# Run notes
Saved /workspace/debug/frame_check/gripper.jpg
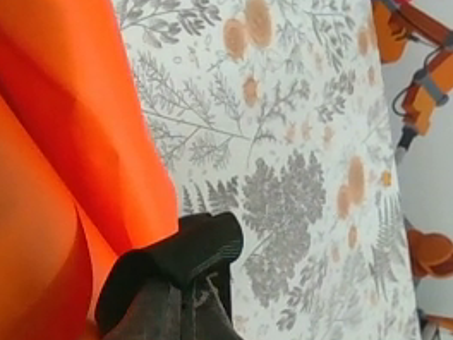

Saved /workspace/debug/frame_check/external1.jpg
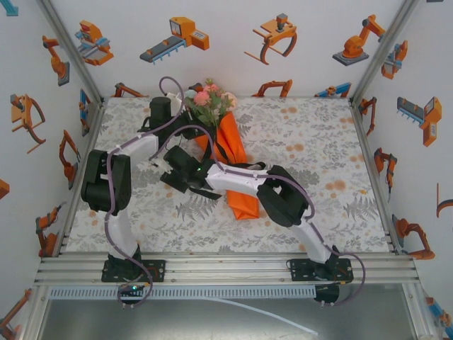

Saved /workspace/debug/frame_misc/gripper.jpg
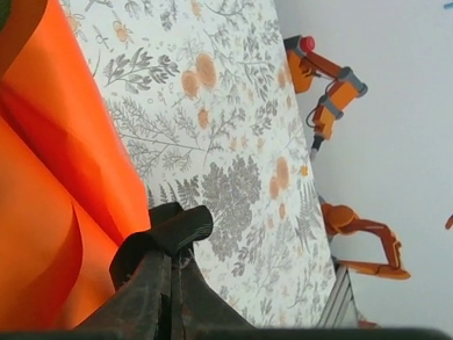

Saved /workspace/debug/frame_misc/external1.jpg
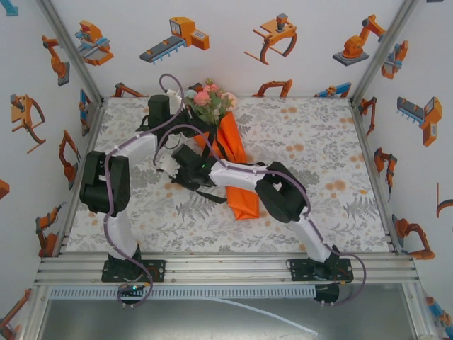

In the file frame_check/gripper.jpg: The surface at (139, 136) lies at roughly twenty-three centimetres from the camera.
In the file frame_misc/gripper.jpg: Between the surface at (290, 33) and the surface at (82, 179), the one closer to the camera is the surface at (82, 179).
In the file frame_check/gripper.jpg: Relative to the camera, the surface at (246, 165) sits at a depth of forty-seven centimetres.
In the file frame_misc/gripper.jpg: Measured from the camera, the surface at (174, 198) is forty-two centimetres away.
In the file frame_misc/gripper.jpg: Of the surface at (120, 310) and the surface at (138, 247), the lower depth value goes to the surface at (120, 310).
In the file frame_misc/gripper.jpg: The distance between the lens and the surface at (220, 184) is fifty centimetres.
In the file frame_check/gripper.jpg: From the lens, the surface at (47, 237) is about eighteen centimetres away.
